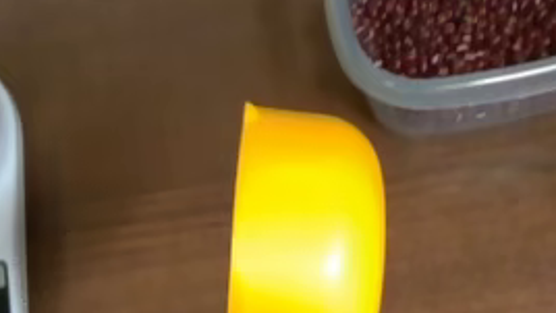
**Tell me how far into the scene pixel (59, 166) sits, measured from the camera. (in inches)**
16.4in

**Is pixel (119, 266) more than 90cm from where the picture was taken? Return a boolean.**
false

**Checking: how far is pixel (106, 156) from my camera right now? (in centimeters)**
41.7cm

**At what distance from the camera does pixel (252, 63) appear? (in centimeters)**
43.9cm

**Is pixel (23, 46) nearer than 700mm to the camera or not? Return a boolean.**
true

